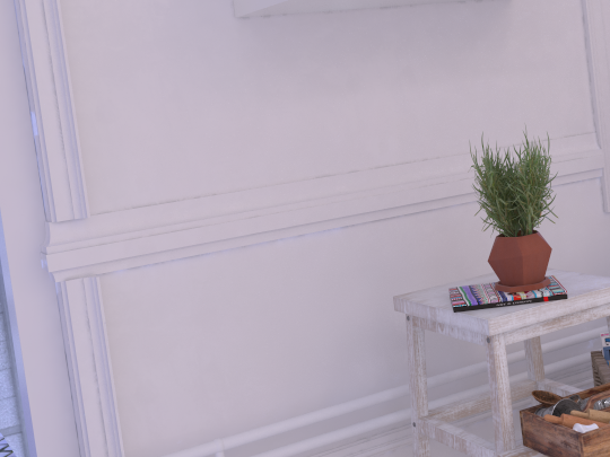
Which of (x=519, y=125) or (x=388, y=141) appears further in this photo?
(x=519, y=125)

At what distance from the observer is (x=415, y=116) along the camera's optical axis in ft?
8.53

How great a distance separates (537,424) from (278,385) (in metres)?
0.70

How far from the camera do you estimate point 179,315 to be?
7.78ft

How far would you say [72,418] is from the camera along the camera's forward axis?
2.34 m

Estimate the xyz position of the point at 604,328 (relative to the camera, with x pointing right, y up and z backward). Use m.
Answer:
(0.86, -0.29, -2.83)

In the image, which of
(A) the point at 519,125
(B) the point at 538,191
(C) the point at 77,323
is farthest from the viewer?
(A) the point at 519,125

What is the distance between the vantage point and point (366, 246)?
2565 mm

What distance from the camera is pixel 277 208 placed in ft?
7.99

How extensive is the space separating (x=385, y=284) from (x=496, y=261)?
46 cm

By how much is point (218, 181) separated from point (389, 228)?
48 cm

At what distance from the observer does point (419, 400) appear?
2392mm

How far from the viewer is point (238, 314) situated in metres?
2.43

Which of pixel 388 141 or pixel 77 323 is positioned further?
pixel 388 141

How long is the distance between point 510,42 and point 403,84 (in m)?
0.36

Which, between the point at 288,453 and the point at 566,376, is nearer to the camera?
the point at 288,453

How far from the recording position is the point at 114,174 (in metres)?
2.29

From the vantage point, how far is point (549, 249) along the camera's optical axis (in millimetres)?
2157

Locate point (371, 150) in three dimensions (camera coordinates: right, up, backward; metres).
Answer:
(0.17, 0.20, -2.55)

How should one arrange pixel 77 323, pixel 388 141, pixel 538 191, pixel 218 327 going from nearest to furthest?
pixel 538 191, pixel 77 323, pixel 218 327, pixel 388 141

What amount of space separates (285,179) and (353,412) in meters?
0.62

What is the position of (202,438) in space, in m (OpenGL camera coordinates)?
(-0.23, -0.49, -2.42)

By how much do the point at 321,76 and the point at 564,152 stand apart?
79 cm
